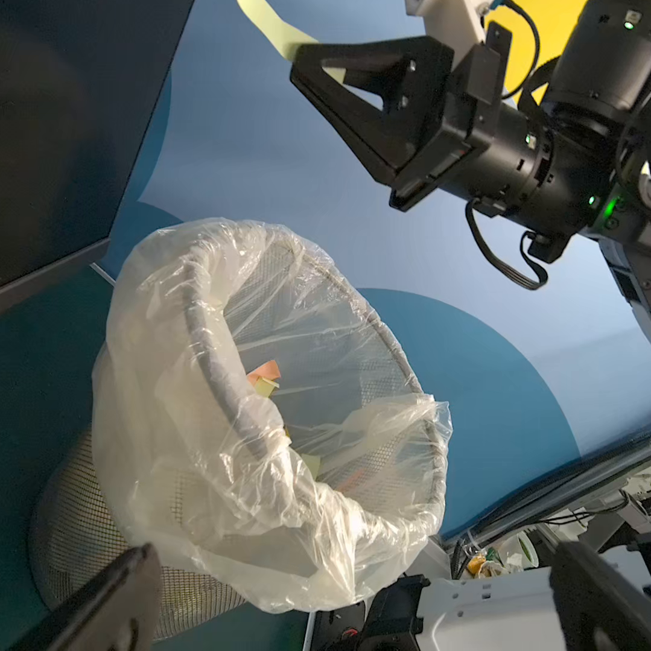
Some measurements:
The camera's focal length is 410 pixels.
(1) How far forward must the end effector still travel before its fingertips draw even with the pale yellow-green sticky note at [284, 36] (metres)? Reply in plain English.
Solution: Projected onto the approach axis, the distance from the fingertips to the pale yellow-green sticky note at [284, 36] comes to 0.200 m.
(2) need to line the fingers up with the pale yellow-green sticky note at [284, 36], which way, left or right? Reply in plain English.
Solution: For alignment with the pale yellow-green sticky note at [284, 36], the direction of travel is left.
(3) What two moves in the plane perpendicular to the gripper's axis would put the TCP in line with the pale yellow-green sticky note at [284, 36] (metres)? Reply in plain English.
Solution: To line the gripper up with the pale yellow-green sticky note at [284, 36] in its own frame, it should move 0.042 m left and 0.113 m up.
